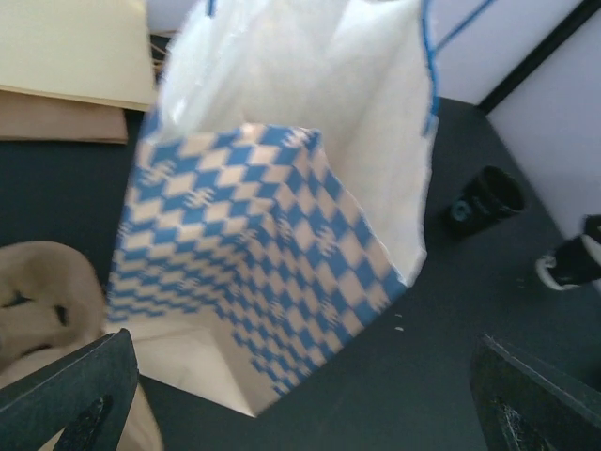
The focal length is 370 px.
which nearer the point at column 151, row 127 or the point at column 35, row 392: point at column 35, row 392
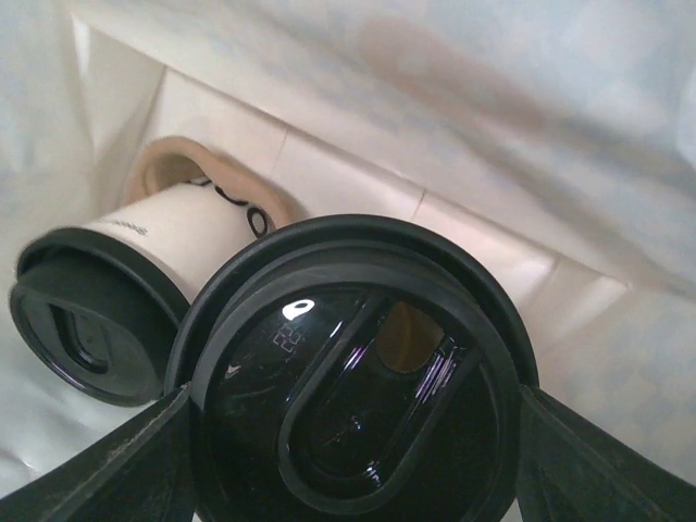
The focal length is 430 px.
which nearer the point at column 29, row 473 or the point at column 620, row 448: point at column 620, row 448
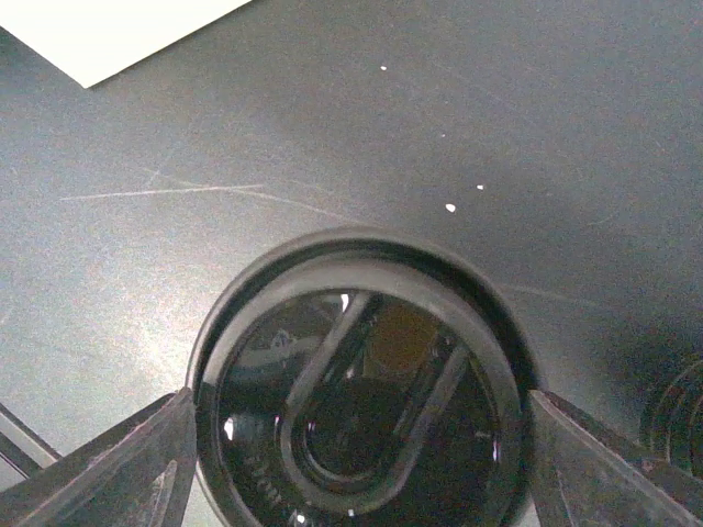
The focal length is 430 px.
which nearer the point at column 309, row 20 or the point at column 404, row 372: point at column 404, row 372
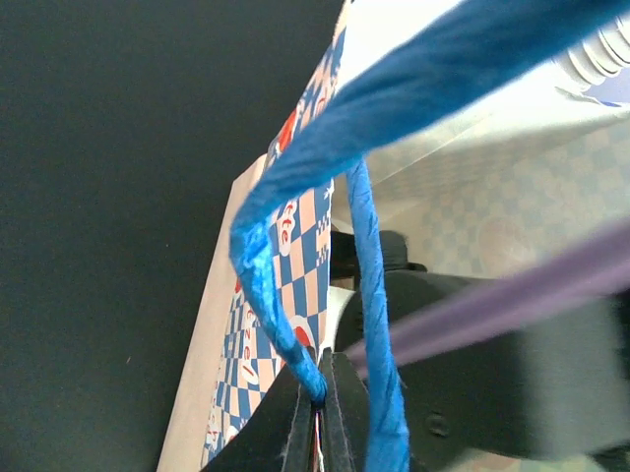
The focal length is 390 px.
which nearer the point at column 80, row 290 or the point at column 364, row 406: point at column 364, row 406
